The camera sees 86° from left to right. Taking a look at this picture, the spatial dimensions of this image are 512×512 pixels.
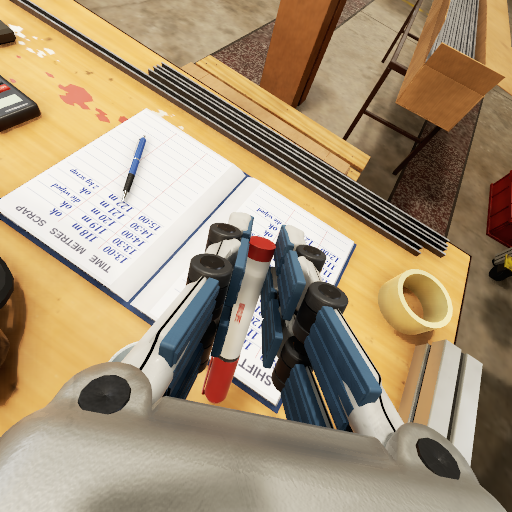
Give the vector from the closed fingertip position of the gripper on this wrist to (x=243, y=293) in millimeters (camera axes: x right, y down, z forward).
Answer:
(-8, 14, 16)

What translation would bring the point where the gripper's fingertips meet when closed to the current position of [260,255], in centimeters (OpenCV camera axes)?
(0.2, -0.9, 0.4)

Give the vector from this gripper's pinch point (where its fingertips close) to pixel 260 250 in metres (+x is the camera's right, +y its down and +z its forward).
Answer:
(0.002, -0.012, 0.003)

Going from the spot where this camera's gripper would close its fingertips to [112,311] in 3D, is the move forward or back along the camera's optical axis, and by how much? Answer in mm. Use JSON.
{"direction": "forward", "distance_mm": 196}

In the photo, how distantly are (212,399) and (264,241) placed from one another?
129 mm

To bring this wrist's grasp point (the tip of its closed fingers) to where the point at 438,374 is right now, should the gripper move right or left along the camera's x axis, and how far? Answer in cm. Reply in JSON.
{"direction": "right", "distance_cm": 23.0}

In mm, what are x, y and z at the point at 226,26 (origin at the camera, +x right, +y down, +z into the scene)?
(-238, -1852, 2220)

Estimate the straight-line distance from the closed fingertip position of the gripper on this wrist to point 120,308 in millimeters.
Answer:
270

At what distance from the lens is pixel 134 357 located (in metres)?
0.061

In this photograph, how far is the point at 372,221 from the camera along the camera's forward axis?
50.5cm

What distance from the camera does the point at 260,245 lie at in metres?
0.154

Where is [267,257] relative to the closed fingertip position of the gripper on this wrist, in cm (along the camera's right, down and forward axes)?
(0.6, -0.8, 0.6)

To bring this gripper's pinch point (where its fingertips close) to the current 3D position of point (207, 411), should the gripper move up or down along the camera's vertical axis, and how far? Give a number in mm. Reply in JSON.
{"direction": "down", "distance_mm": 21}

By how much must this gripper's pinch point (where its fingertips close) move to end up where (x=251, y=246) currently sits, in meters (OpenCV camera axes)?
(-0.003, -0.014, 0.004)

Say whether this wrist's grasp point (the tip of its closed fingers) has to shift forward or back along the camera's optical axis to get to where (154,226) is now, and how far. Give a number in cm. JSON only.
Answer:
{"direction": "forward", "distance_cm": 24.8}

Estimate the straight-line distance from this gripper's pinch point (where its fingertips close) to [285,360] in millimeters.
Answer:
53

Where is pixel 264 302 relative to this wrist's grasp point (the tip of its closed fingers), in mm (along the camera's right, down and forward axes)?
(4, 17, 2)

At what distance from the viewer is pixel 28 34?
0.530 m
